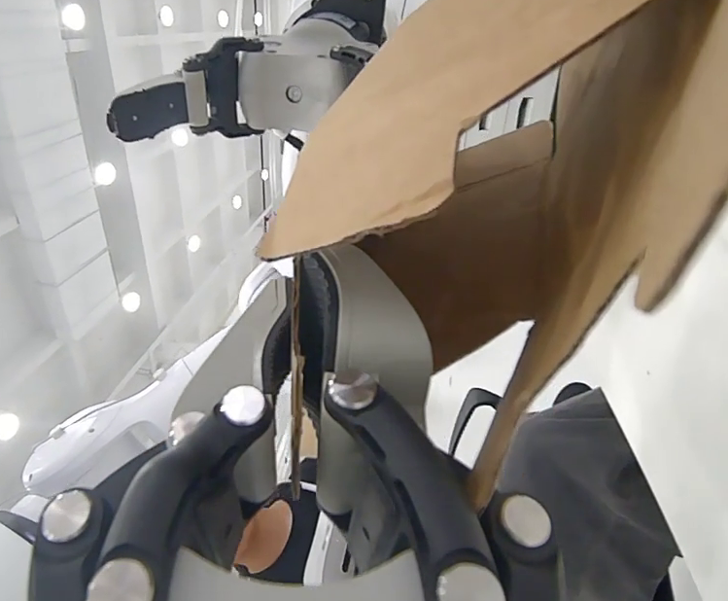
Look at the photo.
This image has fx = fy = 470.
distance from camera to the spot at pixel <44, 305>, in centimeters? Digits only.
438.8

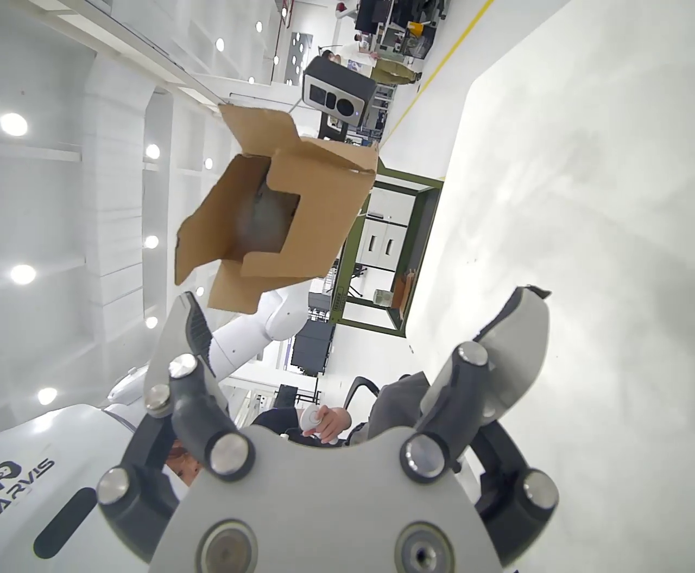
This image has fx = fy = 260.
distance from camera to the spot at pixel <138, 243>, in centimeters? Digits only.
424.4

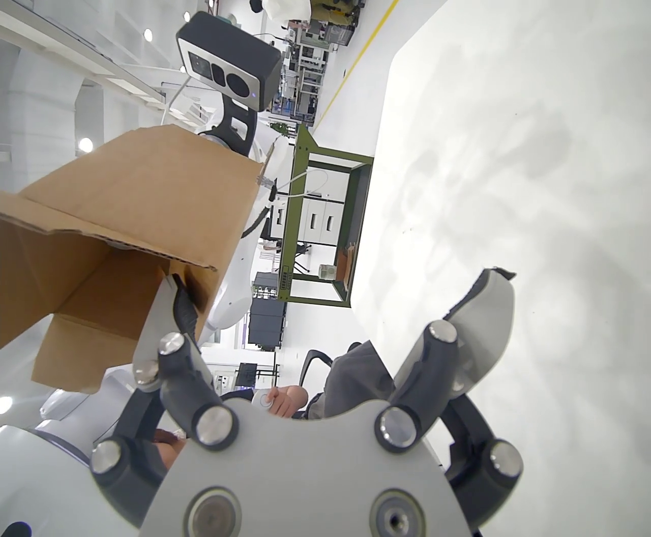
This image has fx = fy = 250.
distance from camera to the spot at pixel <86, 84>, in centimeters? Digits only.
363.7

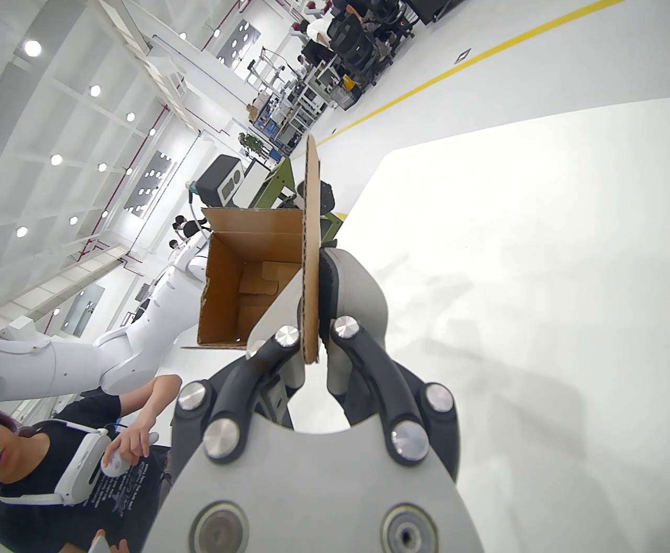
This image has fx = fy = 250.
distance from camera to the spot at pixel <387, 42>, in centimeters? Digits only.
310.4

